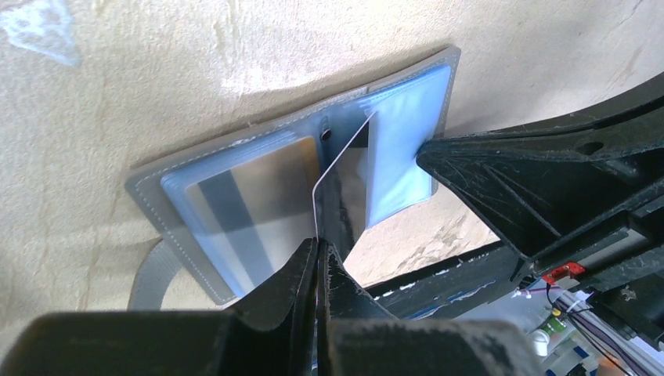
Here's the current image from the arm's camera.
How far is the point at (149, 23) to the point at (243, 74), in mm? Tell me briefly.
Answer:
Straight line: 33mm.
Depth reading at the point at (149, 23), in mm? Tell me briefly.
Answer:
I'd say 101mm.
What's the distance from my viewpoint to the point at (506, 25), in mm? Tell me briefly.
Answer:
179mm, roughly.
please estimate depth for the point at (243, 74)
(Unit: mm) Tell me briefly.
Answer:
Looks like 125mm.
